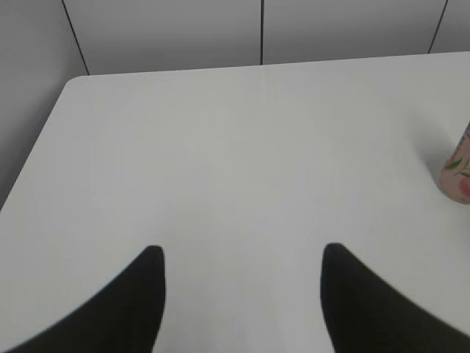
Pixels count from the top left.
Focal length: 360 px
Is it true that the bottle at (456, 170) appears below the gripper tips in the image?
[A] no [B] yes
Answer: A
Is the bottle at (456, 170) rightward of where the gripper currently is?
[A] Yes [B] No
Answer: A
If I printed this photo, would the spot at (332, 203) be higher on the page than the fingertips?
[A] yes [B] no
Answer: A
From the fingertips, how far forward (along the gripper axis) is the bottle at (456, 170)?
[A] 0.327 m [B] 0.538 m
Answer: A
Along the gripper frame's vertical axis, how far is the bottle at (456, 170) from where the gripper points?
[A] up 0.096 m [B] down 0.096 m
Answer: B
